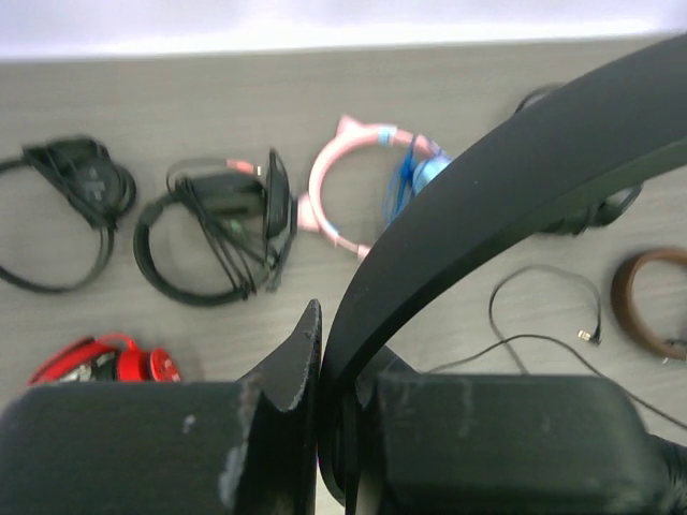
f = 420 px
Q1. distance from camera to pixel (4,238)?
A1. 19.0 inches

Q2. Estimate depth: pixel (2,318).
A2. 18.1 inches

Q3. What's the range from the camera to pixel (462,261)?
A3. 2.4 inches

